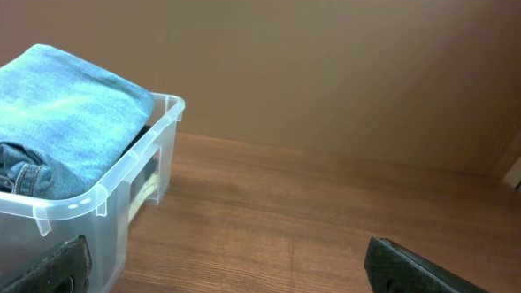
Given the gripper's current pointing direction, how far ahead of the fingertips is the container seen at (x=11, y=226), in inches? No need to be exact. 3 in
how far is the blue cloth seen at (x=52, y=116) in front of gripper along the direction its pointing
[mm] 214 mm
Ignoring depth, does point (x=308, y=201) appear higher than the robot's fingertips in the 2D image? yes
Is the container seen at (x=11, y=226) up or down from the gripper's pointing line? down
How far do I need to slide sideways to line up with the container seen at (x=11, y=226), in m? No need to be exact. 0.16 m to the left
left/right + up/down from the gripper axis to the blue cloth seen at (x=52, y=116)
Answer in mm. 195 mm to the left and 27 mm down
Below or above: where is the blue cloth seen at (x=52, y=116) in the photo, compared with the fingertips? above
